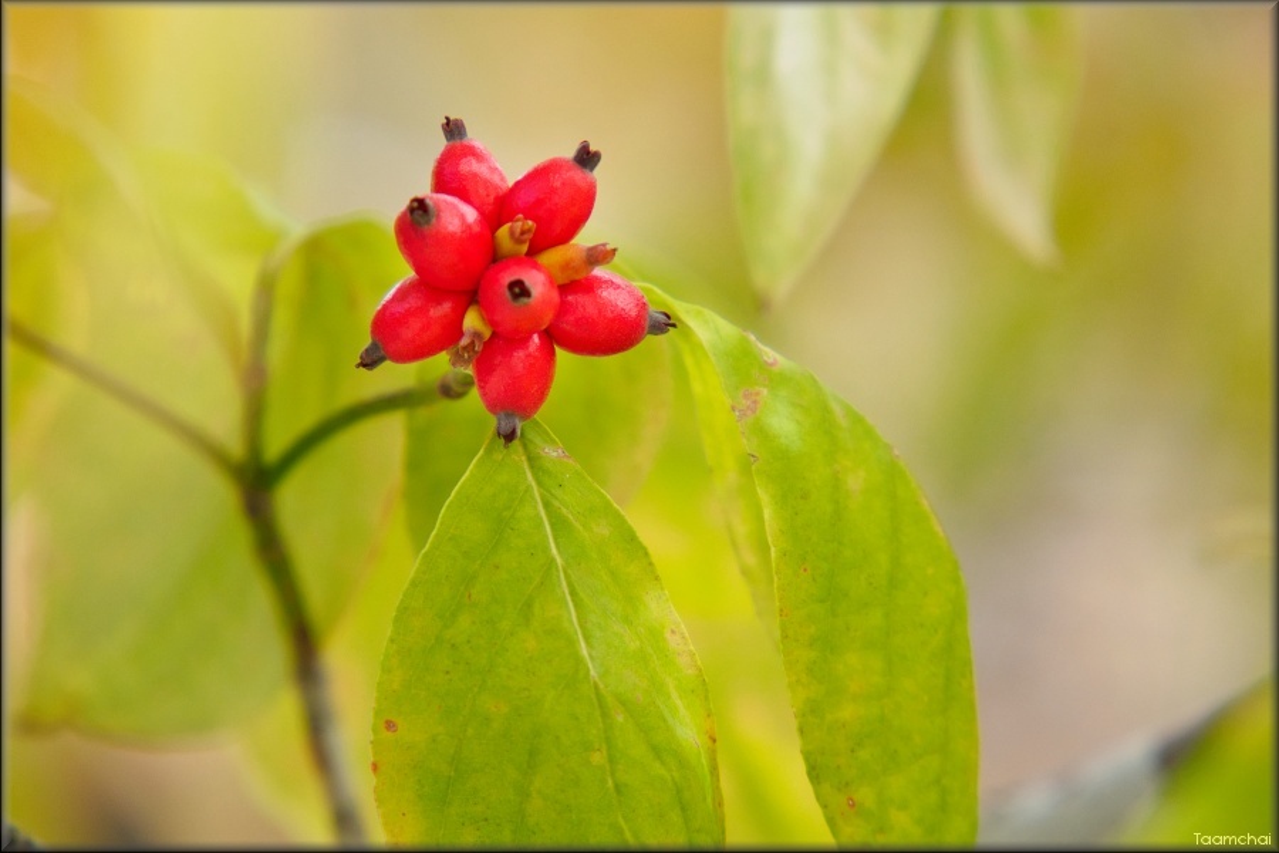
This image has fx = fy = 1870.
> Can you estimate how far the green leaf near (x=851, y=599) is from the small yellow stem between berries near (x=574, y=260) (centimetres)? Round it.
4
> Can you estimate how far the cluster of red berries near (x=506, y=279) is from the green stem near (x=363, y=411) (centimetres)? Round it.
4
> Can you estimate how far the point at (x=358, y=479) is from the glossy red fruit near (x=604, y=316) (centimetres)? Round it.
9
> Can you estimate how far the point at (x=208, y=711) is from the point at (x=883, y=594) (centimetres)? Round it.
13
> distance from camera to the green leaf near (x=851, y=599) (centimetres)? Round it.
19
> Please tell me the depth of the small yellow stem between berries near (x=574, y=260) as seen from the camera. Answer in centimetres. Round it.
19
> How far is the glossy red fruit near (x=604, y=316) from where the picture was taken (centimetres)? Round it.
18
